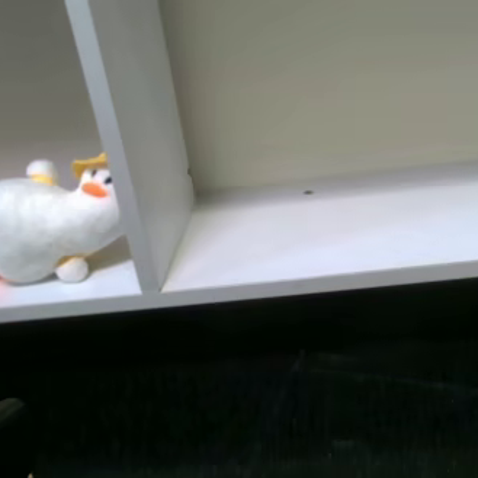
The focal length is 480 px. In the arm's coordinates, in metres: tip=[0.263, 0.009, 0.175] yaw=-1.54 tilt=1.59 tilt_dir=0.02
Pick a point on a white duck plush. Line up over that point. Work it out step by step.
White duck plush: pixel (44, 225)
Where the gripper would land: below the picture
Offset right in the picture ≈ -0.158 m
Offset up in the picture ≈ 0.228 m
Picture right, in the arm's axes = (cos(yaw), sin(yaw)) = (cos(-1.54), sin(-1.54)) = (0.031, -1.000)
Picture up, in the arm's axes = (-sin(yaw), cos(yaw)) = (1.000, 0.031)
Move = offset right × picture right + offset up × picture up = -0.158 × (0.031, -1.000) + 0.228 × (1.000, 0.031) = (0.223, 0.165) m
New position = tip + move = (0.263, 0.009) + (0.223, 0.165) = (0.486, 0.174) m
Distance to move = √(0.223² + 0.165²) = 0.277 m
Lined up to begin with (within 0.02 m)? 0.277 ≥ 0.02, so no
